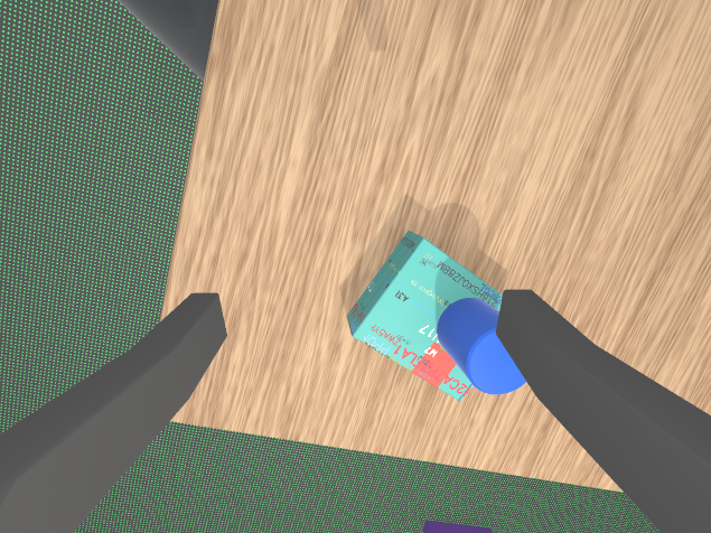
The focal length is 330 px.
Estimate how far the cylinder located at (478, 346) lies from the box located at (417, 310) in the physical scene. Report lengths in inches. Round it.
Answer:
2
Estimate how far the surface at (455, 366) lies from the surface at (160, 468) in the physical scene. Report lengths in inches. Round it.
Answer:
59
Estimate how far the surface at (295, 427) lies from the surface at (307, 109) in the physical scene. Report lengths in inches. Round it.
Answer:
11
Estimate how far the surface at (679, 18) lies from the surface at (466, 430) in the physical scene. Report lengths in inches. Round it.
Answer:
15
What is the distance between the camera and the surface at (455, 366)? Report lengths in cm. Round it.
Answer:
26
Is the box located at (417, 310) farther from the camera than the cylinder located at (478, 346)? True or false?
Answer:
True.
